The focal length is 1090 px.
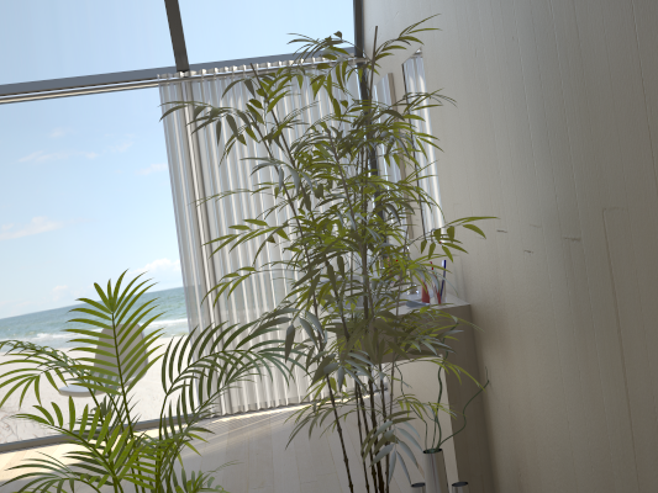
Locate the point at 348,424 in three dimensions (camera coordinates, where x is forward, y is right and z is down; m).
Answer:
(6.09, 0.11, 0.97)

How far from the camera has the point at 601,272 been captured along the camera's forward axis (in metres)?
2.50

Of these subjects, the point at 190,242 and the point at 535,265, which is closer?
the point at 535,265

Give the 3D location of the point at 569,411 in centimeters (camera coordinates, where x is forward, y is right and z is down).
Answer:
(297, 65, 45)

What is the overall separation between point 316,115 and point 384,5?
126 centimetres

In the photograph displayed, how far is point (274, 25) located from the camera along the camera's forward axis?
55.1 feet

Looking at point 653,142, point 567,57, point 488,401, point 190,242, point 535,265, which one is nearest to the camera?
point 653,142

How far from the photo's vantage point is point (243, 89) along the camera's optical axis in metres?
6.65

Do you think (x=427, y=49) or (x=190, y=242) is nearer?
(x=427, y=49)

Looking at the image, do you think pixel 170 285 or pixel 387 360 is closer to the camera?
pixel 387 360

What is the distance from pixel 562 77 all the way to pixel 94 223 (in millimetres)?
14841

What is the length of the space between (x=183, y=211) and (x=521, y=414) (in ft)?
11.4

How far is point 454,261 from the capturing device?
177 inches

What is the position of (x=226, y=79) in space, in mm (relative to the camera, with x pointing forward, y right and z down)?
(6625, -617, -1011)

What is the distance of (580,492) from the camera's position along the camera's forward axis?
298 cm

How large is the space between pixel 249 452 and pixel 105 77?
97.5 inches

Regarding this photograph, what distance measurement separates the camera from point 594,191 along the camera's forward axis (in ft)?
8.08

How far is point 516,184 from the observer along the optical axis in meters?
3.21

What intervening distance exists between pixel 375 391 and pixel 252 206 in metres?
1.38

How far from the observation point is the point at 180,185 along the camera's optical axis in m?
6.63

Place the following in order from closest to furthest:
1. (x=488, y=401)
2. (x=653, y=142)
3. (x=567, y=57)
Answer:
(x=653, y=142) → (x=567, y=57) → (x=488, y=401)

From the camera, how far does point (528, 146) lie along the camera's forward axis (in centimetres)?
300

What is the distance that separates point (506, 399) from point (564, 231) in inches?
47.1
